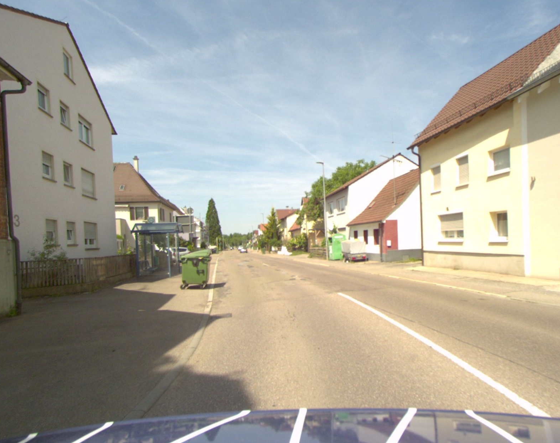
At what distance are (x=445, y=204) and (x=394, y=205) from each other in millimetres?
7108

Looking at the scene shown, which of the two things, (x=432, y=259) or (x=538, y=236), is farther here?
(x=432, y=259)

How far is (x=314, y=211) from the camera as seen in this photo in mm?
39176

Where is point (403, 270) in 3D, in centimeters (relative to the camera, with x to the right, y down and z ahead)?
(641, 251, 1603)

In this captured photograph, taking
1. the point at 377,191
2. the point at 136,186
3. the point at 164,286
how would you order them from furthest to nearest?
the point at 136,186, the point at 377,191, the point at 164,286

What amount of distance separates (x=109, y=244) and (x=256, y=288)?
461 inches

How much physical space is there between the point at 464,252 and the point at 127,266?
15574 mm

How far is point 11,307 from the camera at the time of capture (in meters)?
7.68

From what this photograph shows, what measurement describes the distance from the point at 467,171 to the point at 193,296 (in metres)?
12.2

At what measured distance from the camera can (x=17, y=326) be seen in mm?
7333

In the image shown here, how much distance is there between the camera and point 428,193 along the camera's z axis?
1595cm

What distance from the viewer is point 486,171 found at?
39.9 ft

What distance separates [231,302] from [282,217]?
6039cm

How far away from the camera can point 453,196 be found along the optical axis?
1406cm

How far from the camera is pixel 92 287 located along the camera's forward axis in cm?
1196

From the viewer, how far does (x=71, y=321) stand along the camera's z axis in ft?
25.6

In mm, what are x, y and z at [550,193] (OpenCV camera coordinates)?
(8484, -857, 9574)

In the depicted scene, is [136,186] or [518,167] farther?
[136,186]

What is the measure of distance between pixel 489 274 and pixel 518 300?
16.7 feet

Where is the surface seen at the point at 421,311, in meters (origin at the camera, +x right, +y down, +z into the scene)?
(3.07, 1.95, 6.62)

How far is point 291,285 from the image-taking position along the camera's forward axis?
41.0ft

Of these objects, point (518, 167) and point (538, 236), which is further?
point (518, 167)

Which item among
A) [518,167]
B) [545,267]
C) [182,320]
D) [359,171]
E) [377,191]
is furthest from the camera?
[359,171]
